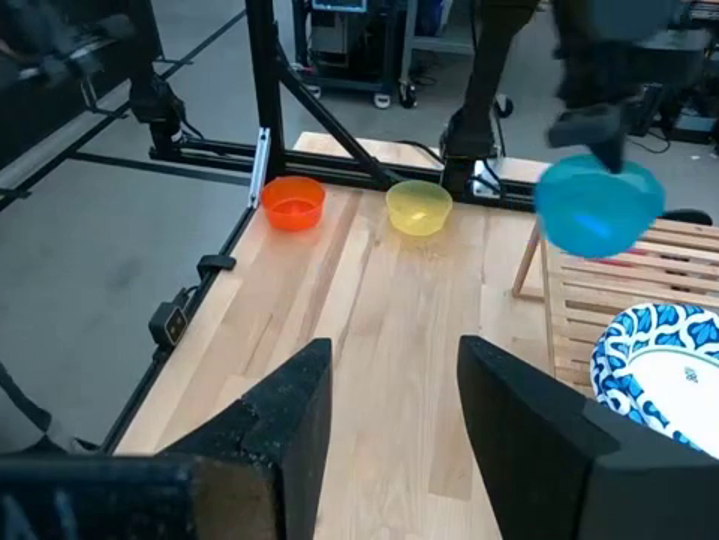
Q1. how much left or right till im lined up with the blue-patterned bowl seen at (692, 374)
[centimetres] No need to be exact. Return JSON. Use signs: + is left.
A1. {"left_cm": -30}

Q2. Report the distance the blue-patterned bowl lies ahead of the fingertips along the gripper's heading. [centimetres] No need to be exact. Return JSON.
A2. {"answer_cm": 28}

